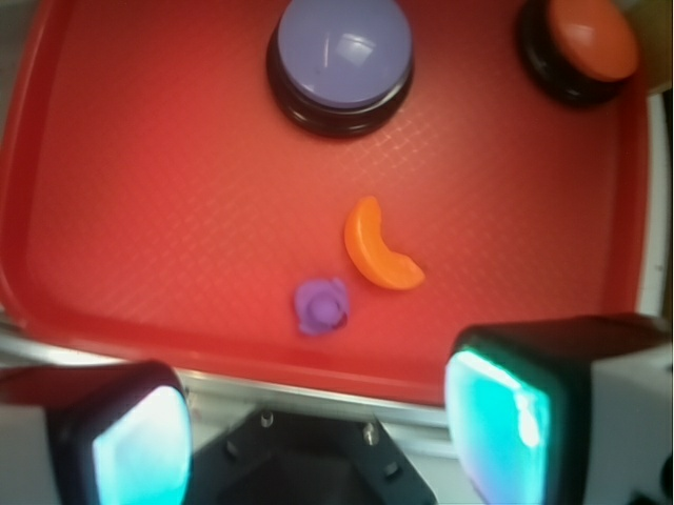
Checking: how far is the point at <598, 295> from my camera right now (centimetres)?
Roughly 22.1 centimetres.
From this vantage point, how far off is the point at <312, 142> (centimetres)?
Depth: 21.5 centimetres.
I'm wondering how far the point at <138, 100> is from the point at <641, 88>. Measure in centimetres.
I'd say 33.1 centimetres.
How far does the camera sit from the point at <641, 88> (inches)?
Estimated at 8.0 inches.
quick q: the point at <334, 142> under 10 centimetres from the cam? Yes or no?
no
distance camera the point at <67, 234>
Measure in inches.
Depth: 8.3 inches.
